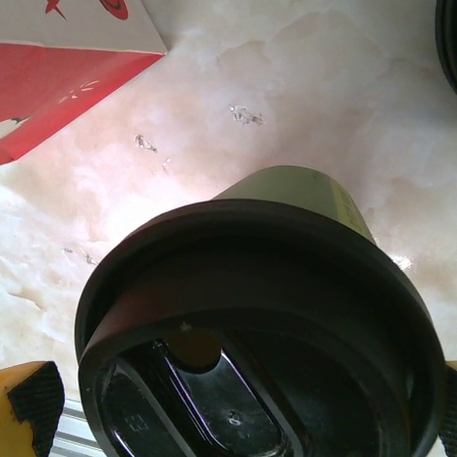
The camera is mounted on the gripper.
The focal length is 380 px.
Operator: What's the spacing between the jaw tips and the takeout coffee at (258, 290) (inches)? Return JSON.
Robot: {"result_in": 1.4}
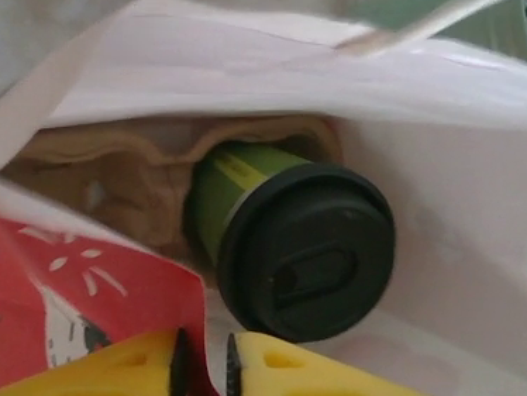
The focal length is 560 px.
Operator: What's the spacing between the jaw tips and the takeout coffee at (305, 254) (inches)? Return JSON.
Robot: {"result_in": 5.5}
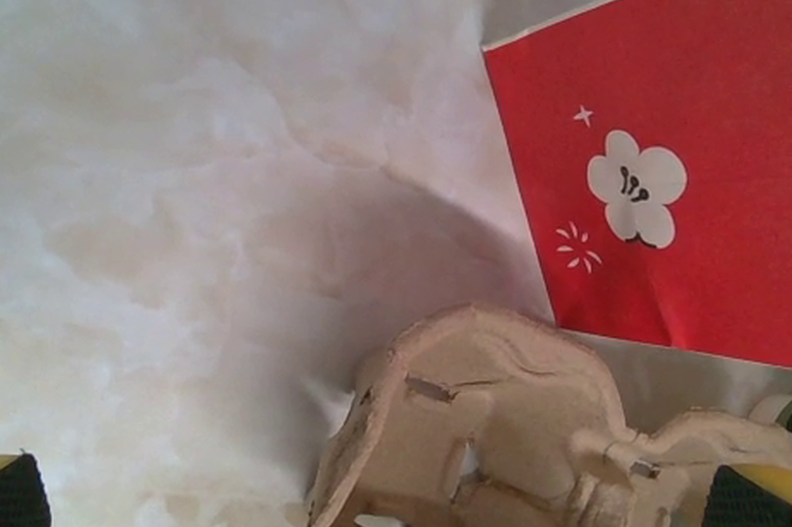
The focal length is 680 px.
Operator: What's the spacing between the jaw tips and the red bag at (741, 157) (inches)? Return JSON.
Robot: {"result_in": 5.2}
